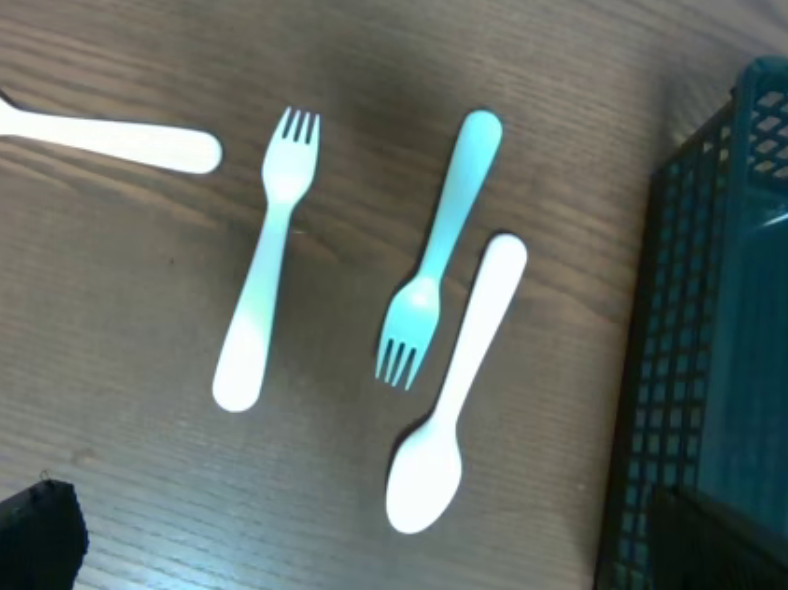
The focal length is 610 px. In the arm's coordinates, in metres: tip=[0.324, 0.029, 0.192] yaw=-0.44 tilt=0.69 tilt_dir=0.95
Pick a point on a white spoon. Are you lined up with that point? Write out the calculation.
White spoon: pixel (424, 467)
Spot straight below the gripper: (292, 461)
Offset right in the picture ≈ 0.063 m
Offset up in the picture ≈ -0.003 m
Picture right, in the arm's axes = (cos(yaw), sin(yaw)) = (cos(-0.44), sin(-0.44)) = (0.905, -0.426)
Picture up, in the arm's axes = (-sin(yaw), cos(yaw)) = (0.426, 0.905)
Move = offset right × picture right + offset up × picture up = 0.063 × (0.905, -0.426) + (-0.003) × (0.426, 0.905) = (0.056, -0.030) m
Goal = tip + move = (0.324, 0.029) + (0.056, -0.030) = (0.380, -0.001) m
Length of the move = √(0.056² + (-0.030)²) = 0.064 m
Lined up (within 0.02 m)? 0.064 ≥ 0.02, so no
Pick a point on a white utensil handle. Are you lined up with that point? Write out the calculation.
White utensil handle: pixel (505, 262)
Spot straight below the gripper: (292, 461)
Offset right in the picture ≈ 0.108 m
Offset up in the picture ≈ 0.102 m
Picture right, in the arm's axes = (cos(yaw), sin(yaw)) = (cos(-0.44), sin(-0.44)) = (0.905, -0.426)
Picture up, in the arm's axes = (-sin(yaw), cos(yaw)) = (0.426, 0.905)
Move = offset right × picture right + offset up × picture up = 0.108 × (0.905, -0.426) + 0.102 × (0.426, 0.905) = (0.141, 0.046) m
Goal = tip + move = (0.324, 0.029) + (0.141, 0.046) = (0.465, 0.075) m
Length of the move = √(0.141² + 0.046²) = 0.148 m
Lined up (within 0.02 m)? 0.148 ≥ 0.02, so no
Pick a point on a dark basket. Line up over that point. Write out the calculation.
Dark basket: pixel (787, 396)
Spot straight below the gripper: (292, 461)
Offset right in the picture ≈ 0.266 m
Offset up in the picture ≈ 0.034 m
Picture right, in the arm's axes = (cos(yaw), sin(yaw)) = (cos(-0.44), sin(-0.44)) = (0.905, -0.426)
Picture up, in the arm's axes = (-sin(yaw), cos(yaw)) = (0.426, 0.905)
Move = offset right × picture right + offset up × picture up = 0.266 × (0.905, -0.426) + 0.034 × (0.426, 0.905) = (0.255, -0.083) m
Goal = tip + move = (0.324, 0.029) + (0.255, -0.083) = (0.579, -0.054) m
Length of the move = √(0.255² + (-0.083)²) = 0.268 m
Lined up before moving (within 0.02 m)? 0.268 ≥ 0.02, so no
